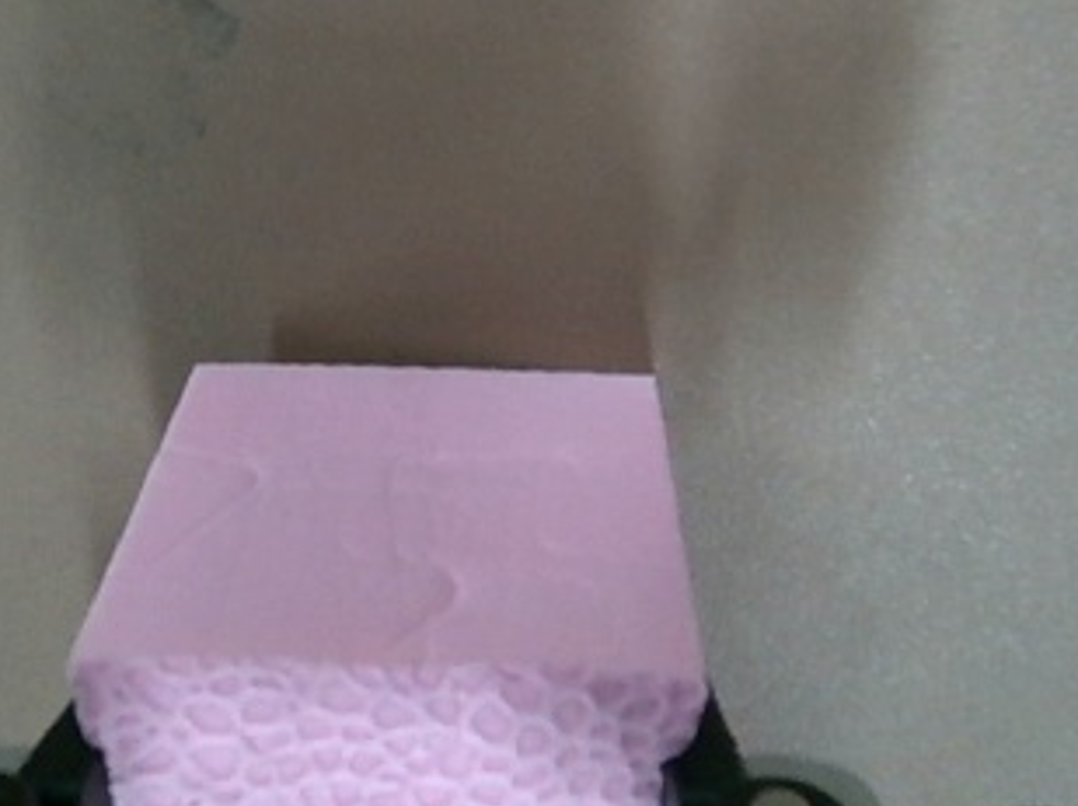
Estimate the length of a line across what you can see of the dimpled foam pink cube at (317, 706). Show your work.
Real span ≈ 5.7 cm
Endpoints: (78, 706), (699, 706)
Span in the image = 699 − 78 = 621 px
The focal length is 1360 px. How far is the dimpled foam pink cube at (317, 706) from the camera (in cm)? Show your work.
Distance = focal length × real span ÷ span in the image = 1360 × 5.7 ÷ 621 = 12.5 cm
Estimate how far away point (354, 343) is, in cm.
18.0
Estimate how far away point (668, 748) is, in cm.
12.3
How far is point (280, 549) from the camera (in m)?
0.136
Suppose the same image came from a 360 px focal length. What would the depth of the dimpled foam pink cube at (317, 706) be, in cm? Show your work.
Distance = focal length × real span ÷ span in the image = 360 × 5.7 ÷ 621 = 3.3 cm
